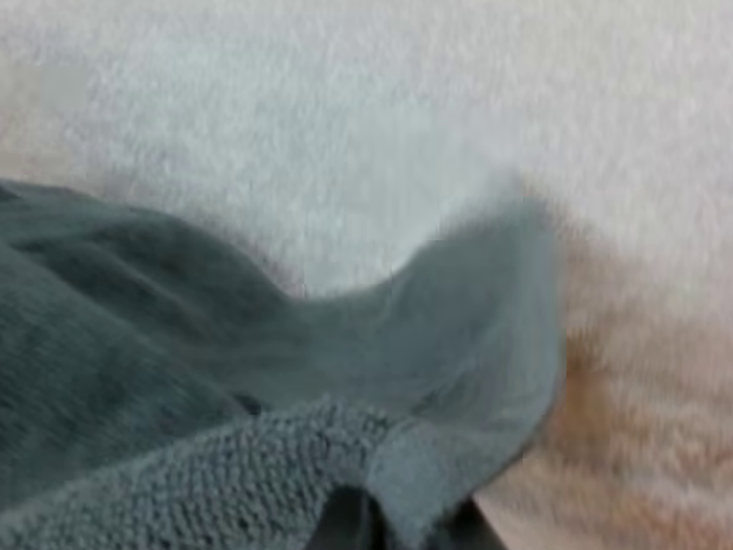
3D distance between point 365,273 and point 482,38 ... 13.3 cm
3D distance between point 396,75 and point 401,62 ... 0.8 cm
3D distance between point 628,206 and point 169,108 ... 24.9 cm
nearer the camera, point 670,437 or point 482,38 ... point 670,437
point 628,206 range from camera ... 38.9 cm
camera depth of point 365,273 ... 41.5 cm
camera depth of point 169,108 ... 46.0 cm
